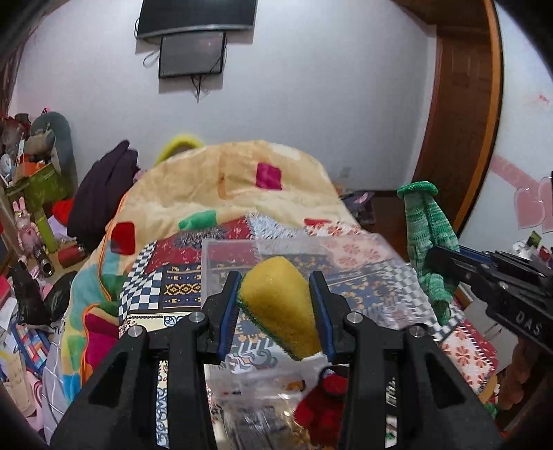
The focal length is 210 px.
<question>how far away is the spot at column 286, row 345 from the camera in this shot</question>
<answer>10.1 cm.</answer>
<question>I'm wondering how far the spot at column 181, row 132 is from the spot at column 286, row 345.</question>
<answer>139.5 cm.</answer>
<question>The spot at column 442, row 265 is how far from the spot at column 323, row 126?</question>
<answer>152.1 cm.</answer>
<question>Which is the far one, the spot at column 442, row 265 or the spot at column 241, row 225?</question>
<answer>The spot at column 241, row 225.</answer>
